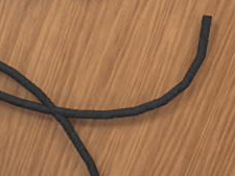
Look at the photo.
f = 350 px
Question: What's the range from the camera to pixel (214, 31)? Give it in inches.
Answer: 8.5 in

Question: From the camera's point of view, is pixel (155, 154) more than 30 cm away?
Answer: no

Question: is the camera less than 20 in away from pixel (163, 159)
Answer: yes

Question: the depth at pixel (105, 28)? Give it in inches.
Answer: 8.3 in

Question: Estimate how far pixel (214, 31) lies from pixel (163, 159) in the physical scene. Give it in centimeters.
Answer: 8.5 cm

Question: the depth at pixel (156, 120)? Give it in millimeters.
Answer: 219 mm

